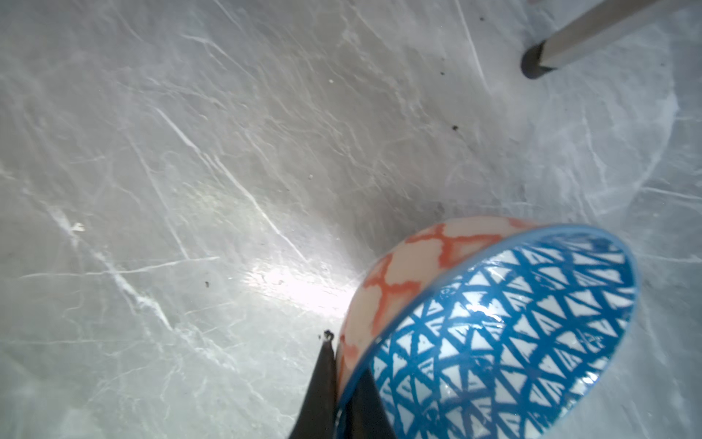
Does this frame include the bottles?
No.
Point to a blue-white triangle bowl, then give the depth in cm. Answer "null" if you can't see it.
<494, 323>, 12.2 cm
